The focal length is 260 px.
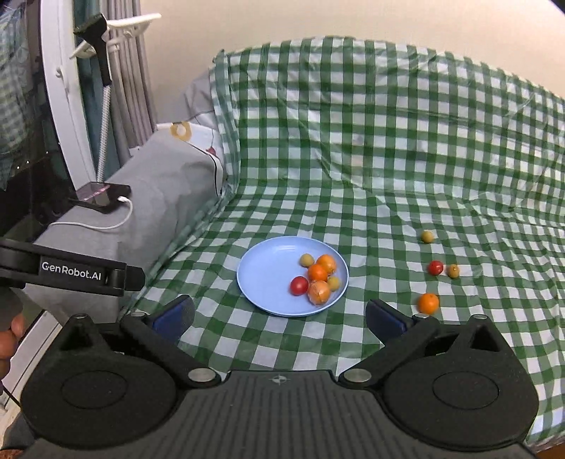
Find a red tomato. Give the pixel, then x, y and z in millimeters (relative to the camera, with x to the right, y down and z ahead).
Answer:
(298,285), at (31, 82, 439)

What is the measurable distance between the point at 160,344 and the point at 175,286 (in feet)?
1.379

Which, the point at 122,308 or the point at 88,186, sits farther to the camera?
the point at 88,186

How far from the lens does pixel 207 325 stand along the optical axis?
1.298ft

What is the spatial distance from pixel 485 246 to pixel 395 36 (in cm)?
66.9

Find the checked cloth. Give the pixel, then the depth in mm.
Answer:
[388, 158], 656 mm

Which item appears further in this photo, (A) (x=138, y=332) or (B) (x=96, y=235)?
(B) (x=96, y=235)

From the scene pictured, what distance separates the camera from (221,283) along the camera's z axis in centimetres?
46.7

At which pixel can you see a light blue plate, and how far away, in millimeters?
[268, 272], 488 millimeters

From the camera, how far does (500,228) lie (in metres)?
0.522

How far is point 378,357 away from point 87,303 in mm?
424

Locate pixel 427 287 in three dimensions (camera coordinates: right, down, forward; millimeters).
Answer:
(275, 95, 435)

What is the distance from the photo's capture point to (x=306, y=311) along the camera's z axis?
41.4 cm

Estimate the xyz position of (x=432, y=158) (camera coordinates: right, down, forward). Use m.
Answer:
(0.418, -0.216, 0.619)

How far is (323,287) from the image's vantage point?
1.371ft

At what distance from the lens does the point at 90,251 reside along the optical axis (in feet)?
1.136

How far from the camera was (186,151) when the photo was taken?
59.9 cm

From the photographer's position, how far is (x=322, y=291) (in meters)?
0.413

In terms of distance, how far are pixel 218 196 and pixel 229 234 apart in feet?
0.504

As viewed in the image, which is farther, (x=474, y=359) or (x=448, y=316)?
(x=448, y=316)
